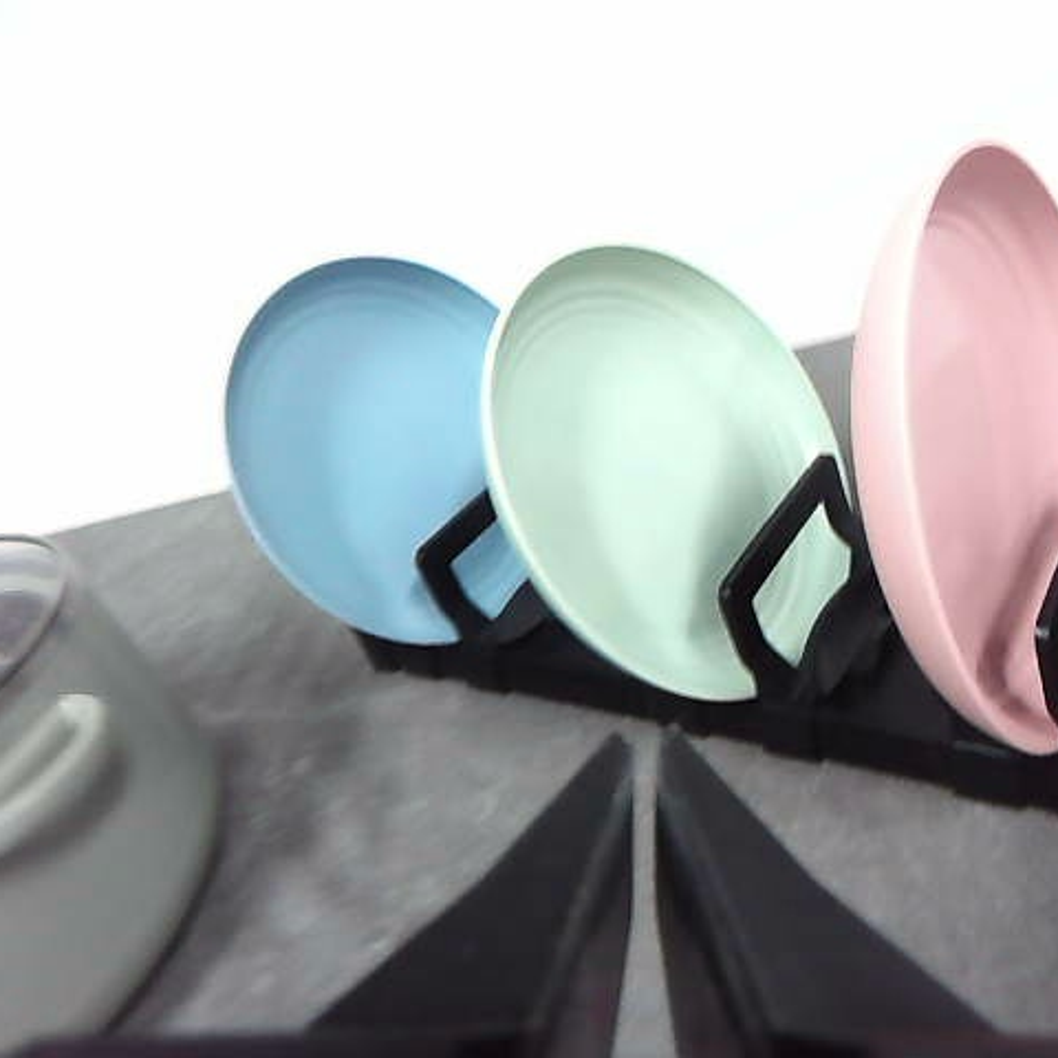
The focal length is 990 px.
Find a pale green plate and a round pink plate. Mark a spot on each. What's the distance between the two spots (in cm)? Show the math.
Pale green plate: pixel (653, 419), depth ~ 44.3 cm
Round pink plate: pixel (986, 419), depth ~ 38.0 cm
Difference in the image plane ~ 12.6 cm
Depth difference = 44.3 - 38.0 = 6.3 cm
Straight-line distance = sqrt(difference in the image plane**2 + depth difference**2) = sqrt(12.6**2 + 6.3**2) = 14.1 cm
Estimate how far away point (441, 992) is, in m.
0.071
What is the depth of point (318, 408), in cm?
48.7
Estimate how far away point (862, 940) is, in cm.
7.8
